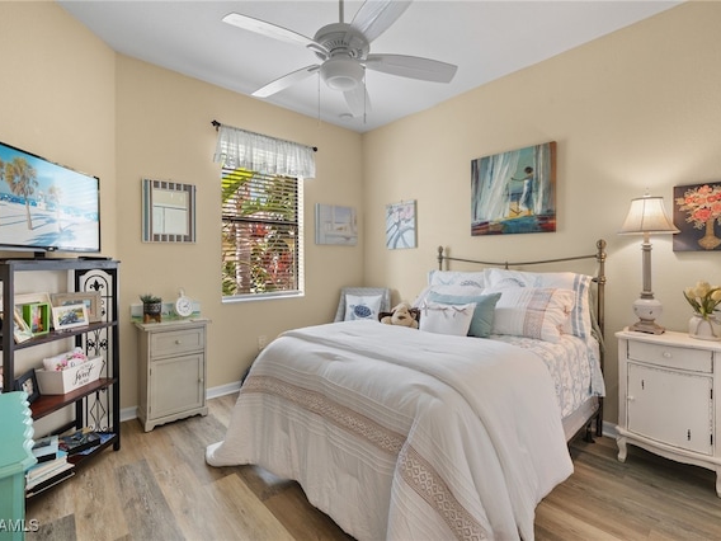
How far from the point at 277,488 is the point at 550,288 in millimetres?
2141

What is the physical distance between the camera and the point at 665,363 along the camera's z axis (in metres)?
2.13

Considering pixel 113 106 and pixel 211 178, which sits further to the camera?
pixel 211 178

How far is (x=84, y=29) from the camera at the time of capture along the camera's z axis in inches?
98.3

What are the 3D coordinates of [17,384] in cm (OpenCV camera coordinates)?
(-180, 59, 190)

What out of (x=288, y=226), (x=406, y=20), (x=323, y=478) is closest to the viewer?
(x=323, y=478)

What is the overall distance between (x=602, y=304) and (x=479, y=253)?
109cm

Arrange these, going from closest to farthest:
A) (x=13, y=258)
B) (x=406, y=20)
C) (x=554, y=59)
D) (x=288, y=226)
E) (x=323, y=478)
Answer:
(x=323, y=478) → (x=13, y=258) → (x=406, y=20) → (x=554, y=59) → (x=288, y=226)

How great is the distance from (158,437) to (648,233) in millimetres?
3542

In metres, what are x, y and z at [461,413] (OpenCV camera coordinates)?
(0.38, 0.54, 1.38)

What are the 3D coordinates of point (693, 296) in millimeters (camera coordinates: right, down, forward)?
(1951, 152, 2149)

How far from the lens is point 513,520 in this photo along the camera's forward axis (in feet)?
4.45

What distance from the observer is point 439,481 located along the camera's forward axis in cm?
131

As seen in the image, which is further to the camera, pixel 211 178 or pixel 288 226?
pixel 288 226

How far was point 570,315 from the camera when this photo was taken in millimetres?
2479

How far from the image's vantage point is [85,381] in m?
2.26

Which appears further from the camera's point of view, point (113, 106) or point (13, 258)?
point (113, 106)

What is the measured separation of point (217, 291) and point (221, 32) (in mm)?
2088

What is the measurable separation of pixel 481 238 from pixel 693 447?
2.01 meters

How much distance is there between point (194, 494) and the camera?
1.94 metres

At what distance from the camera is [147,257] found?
3.00 metres

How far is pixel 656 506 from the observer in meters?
1.87

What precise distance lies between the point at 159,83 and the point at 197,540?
3.24 metres
